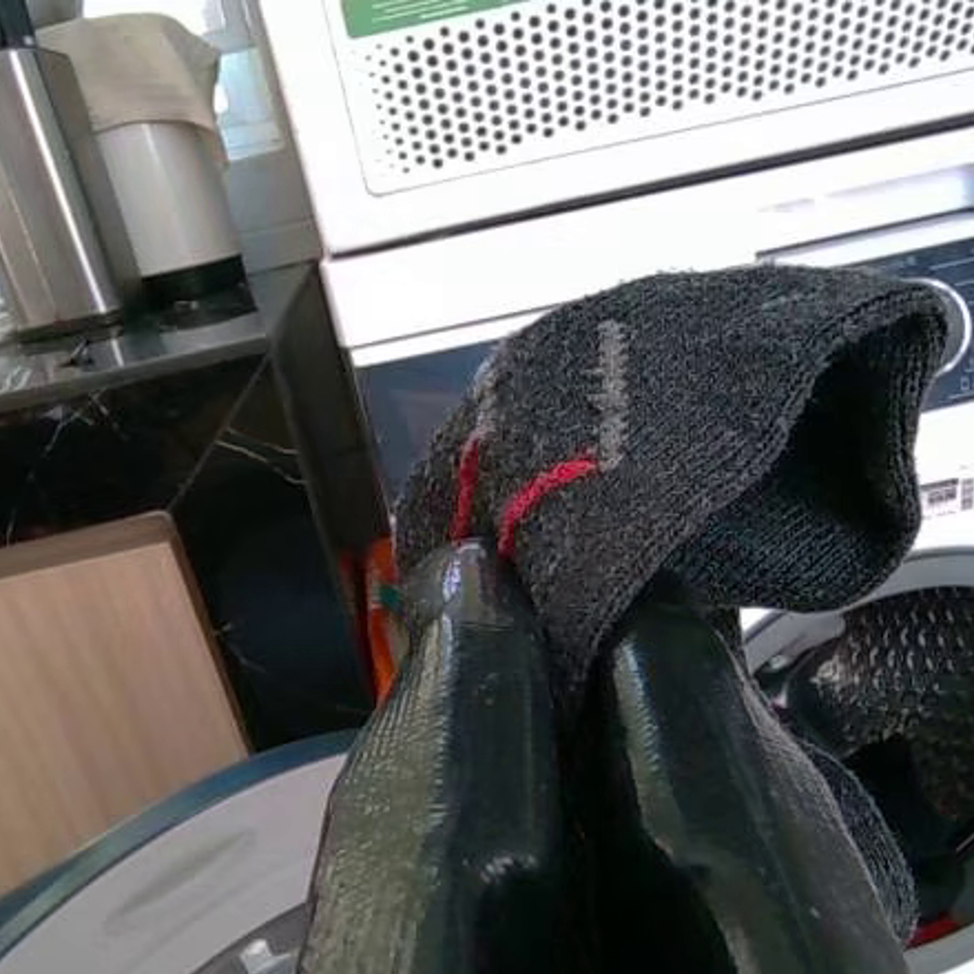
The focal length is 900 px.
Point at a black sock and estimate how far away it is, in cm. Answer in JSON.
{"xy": [700, 421], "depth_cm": 8.3}
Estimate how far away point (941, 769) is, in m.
0.710
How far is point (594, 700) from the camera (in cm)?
7.2
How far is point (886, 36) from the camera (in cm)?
43.0
